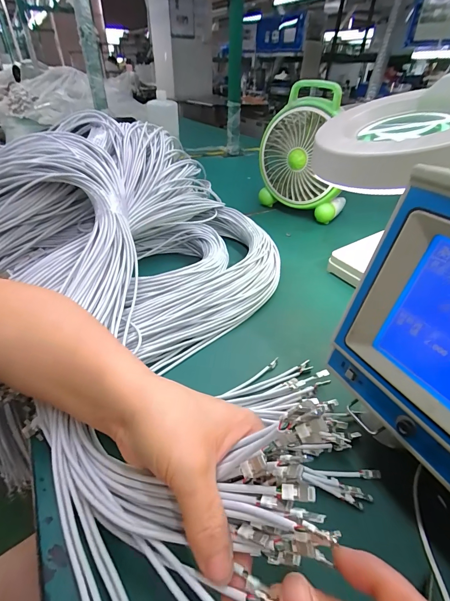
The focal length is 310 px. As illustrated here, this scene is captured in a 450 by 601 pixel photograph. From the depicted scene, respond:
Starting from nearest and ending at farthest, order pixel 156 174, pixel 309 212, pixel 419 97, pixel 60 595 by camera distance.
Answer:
pixel 60 595 → pixel 419 97 → pixel 156 174 → pixel 309 212

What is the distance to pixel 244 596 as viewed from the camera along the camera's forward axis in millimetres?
147

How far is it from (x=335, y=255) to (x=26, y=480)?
621 mm

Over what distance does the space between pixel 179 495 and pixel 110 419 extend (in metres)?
0.069

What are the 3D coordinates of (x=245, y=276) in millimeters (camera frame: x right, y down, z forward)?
(31, -36, 464)

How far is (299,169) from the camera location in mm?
652

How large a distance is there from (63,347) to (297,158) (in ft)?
1.947

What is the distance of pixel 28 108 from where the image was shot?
73.61 inches

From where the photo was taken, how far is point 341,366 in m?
0.263

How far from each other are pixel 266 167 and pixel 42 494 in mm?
701

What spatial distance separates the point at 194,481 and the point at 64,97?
6.814 ft

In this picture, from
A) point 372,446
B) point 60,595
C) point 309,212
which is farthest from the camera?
point 309,212

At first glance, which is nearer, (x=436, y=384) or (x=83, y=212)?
(x=436, y=384)

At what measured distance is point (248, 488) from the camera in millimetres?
162

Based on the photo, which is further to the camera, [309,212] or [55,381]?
[309,212]

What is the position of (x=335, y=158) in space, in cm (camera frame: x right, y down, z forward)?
(14.0, -18.1, 39.1)

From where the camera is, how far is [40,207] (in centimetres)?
45.9

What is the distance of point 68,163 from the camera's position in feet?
1.409

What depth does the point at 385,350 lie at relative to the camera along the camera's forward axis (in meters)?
0.225

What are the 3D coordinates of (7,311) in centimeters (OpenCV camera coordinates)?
(-17.9, 0.9, 25.4)

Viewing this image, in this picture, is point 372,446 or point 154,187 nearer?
point 372,446

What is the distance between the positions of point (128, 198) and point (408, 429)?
456 mm

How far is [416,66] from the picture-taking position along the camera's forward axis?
2.083m
